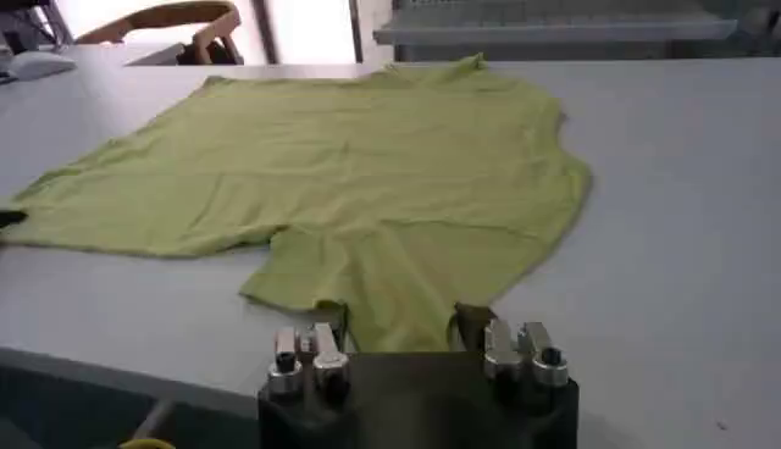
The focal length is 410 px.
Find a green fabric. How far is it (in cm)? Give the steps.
Pixel: (405, 181)
Edges: (8, 240), (584, 192)
Span in pixels = √((584 - 8)² + (240 - 192)²) = 578 px
Actual span ≈ 47.4 cm
Distance from the camera = focal length · actual span / span in pixels = 410 · 47.4 / 578 = 33.6 cm
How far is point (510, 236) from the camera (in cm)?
28.7
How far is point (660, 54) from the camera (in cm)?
129.3
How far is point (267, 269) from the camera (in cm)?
27.9
